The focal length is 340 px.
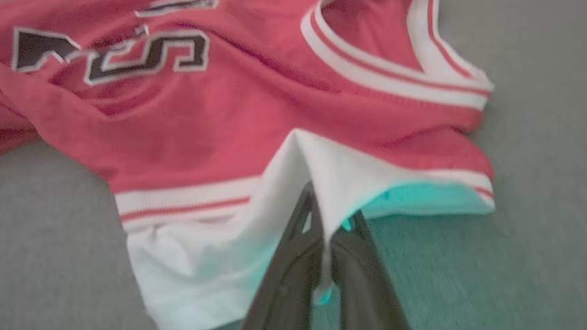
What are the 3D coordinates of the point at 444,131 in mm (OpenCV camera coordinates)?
(77, -17, 165)

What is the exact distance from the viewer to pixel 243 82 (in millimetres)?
188

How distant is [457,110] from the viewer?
16.8 centimetres

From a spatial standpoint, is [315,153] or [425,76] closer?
[315,153]

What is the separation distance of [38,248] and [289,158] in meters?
0.131

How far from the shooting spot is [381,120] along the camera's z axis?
0.539 ft

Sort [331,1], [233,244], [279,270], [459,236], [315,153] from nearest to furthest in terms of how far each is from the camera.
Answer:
[279,270] → [315,153] → [233,244] → [459,236] → [331,1]

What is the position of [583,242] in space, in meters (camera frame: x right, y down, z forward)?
(0.132, 0.036, 0.140)

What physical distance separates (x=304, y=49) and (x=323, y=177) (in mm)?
119

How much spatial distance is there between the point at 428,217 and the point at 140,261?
0.126 m

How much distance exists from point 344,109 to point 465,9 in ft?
0.502

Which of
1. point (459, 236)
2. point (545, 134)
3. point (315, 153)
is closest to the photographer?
point (315, 153)

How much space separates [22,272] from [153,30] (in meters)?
0.139

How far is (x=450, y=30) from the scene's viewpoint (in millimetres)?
223

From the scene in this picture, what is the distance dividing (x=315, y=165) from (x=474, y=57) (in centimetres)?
16.7

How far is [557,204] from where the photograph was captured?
15.0 centimetres

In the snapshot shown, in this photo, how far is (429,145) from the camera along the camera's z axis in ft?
0.535

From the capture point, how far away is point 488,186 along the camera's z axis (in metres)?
0.145

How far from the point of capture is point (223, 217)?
152mm

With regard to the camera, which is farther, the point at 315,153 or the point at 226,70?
the point at 226,70

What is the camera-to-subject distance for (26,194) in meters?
0.175

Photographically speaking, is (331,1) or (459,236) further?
(331,1)

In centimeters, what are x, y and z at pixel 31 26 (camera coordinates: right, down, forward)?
(-18.1, -9.6, 24.1)
